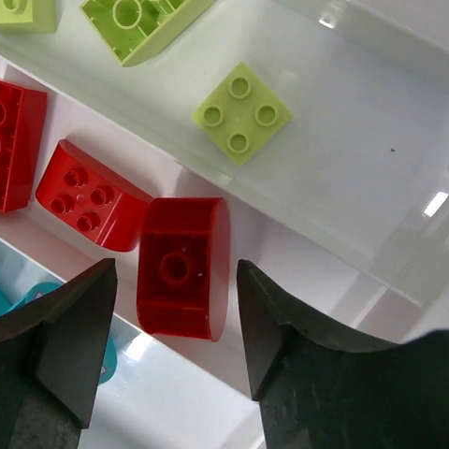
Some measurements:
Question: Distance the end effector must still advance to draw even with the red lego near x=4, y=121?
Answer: 0.07 metres.

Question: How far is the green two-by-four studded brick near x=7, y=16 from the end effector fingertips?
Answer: 0.14 metres.

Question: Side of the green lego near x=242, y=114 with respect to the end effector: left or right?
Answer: Right.

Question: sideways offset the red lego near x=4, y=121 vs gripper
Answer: Left by 0.08 metres.

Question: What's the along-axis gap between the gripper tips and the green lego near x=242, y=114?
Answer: 0.05 metres.

